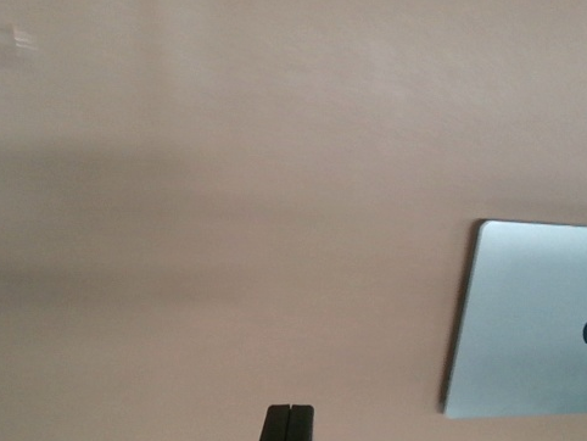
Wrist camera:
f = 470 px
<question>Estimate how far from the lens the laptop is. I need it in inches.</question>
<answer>Estimated at 18.5 inches.</answer>
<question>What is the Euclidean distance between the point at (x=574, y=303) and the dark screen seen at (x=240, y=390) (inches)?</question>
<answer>I can't tell, because I don't see any dark screen.</answer>
